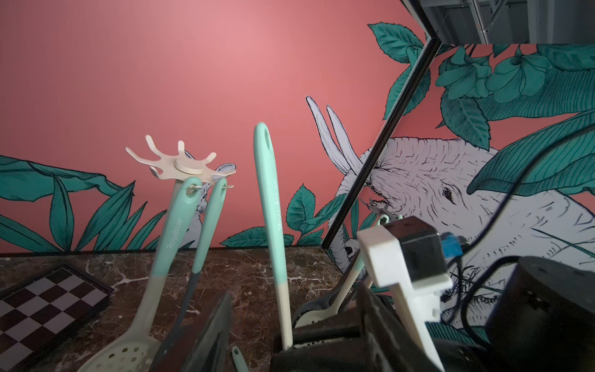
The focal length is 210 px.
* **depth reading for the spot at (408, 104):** 875 mm
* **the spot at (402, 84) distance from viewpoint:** 855 mm
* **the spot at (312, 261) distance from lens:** 883 mm
